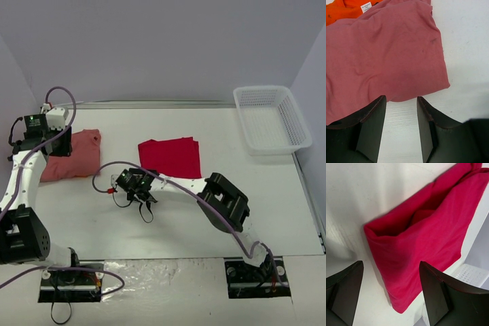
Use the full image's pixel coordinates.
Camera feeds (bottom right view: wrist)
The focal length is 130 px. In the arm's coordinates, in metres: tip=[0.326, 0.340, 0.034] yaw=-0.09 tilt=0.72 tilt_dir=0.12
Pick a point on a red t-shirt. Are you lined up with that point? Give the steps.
Red t-shirt: pixel (433, 228)
Going straight down, the gripper lands at: (388, 260)
Offset right in the image ≈ 0.068 m
Offset up in the image ≈ 0.017 m
Image right, in the arm's axes = (cos(yaw), sin(yaw)) = (cos(-0.09), sin(-0.09)) = (0.996, -0.090)
Image up, in the arm's axes = (-sin(yaw), cos(yaw)) = (0.090, 0.996)
Move = offset right · image right + offset up · image up = 0.068 · (0.996, -0.090) + 0.017 · (0.090, 0.996) = (0.069, 0.011) m
Target = tip + move = (0.326, 0.340) + (0.069, 0.011) = (0.395, 0.351) m
Length of the move = √(0.069² + 0.011²) = 0.070 m
Lined up (within 0.02 m)? 0.070 ≥ 0.02, so no
